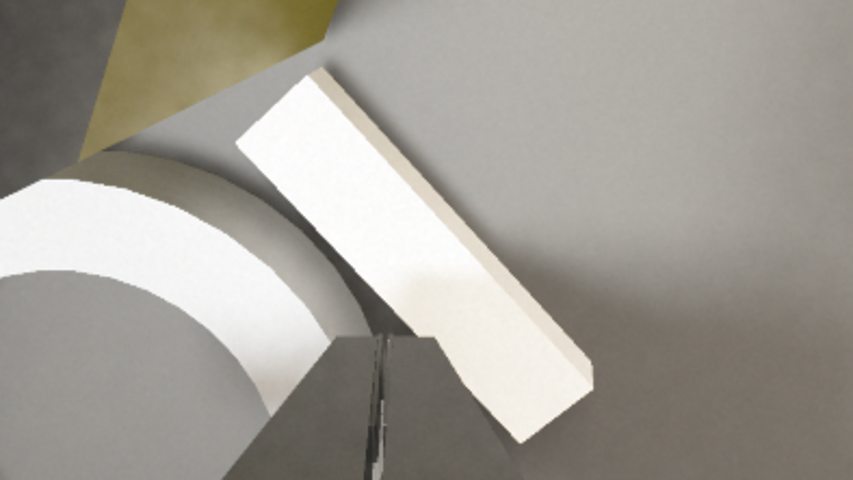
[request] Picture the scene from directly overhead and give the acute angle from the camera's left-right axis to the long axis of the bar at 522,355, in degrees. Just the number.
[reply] 47
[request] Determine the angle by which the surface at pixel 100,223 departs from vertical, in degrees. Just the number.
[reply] 90
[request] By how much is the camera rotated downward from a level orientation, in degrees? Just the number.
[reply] 72
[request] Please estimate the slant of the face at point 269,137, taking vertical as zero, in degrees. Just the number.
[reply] 90
